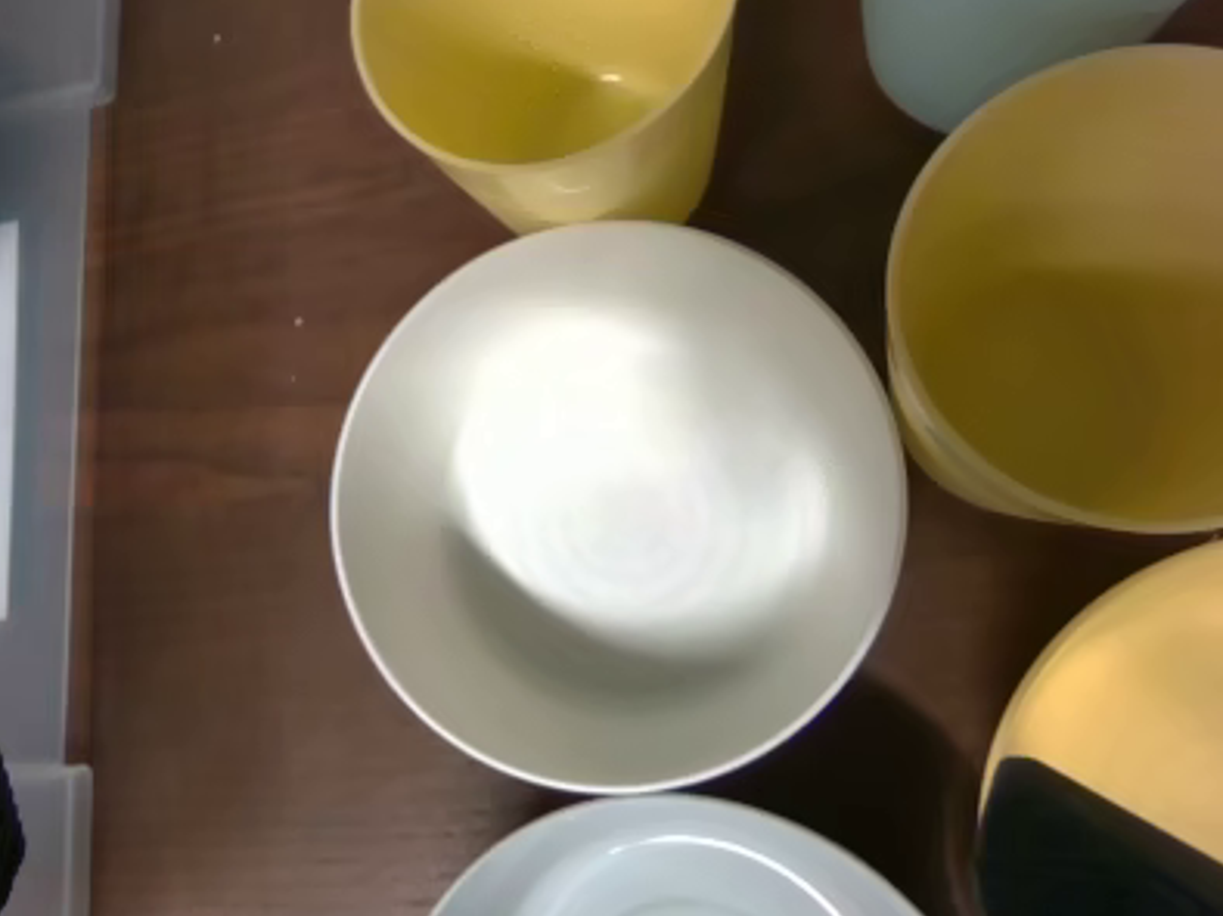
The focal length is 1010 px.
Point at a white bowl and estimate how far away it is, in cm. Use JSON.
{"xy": [619, 479], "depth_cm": 25.1}
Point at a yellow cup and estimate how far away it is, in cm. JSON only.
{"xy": [541, 17], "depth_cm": 24.4}
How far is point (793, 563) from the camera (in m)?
0.235
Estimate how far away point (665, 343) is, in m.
0.246
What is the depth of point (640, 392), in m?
0.252
